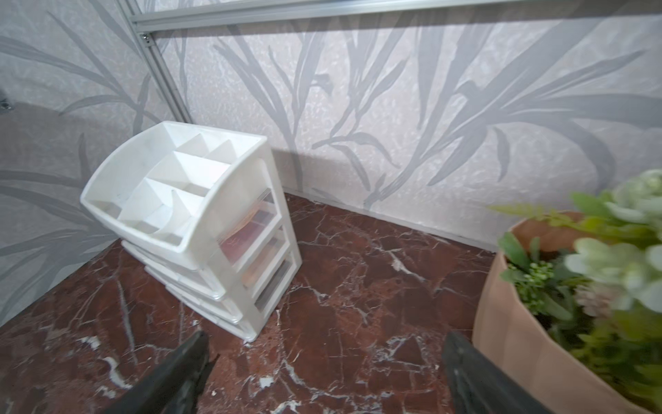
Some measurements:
After spinning the image half a turn, is the flower pot near (511, 338) on the right-hand side?
A: no
B: yes
A
Before grasping, the arm should get the white plastic organiser near (219, 256) into the image centre. Should the camera yaw left or right?
A: left
B: right
A
